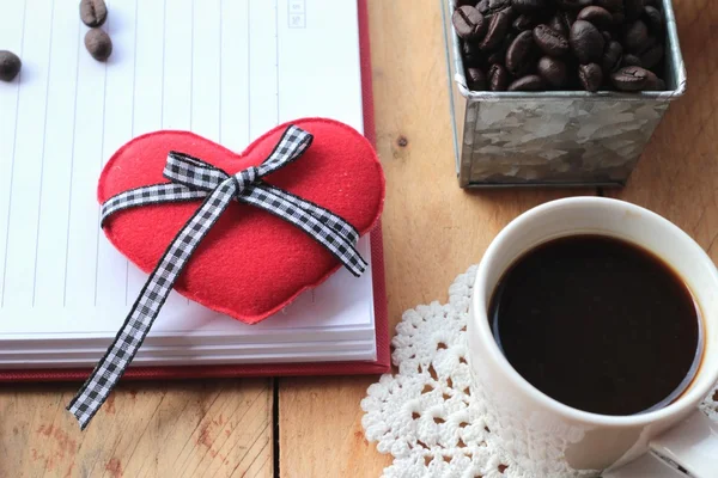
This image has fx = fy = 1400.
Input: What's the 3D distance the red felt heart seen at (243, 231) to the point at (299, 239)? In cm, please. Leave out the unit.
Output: 1.5
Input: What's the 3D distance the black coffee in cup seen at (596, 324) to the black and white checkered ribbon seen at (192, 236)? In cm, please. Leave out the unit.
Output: 10.7
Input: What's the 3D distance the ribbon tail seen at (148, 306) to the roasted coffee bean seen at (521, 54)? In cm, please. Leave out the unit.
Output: 11.9
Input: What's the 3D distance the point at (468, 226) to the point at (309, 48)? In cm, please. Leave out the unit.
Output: 7.0
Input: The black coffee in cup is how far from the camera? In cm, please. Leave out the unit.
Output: 35.3
